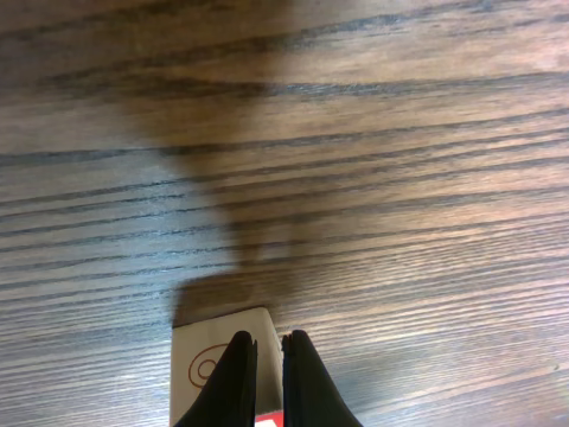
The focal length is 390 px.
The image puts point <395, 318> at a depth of 13.4 cm.
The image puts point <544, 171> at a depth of 9.7 cm.
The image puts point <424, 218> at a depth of 10.1 cm.
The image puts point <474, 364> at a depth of 17.6 cm.
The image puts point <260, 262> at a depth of 10.1 cm.
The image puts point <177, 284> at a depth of 10.1 cm.
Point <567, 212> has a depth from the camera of 11.0 cm.
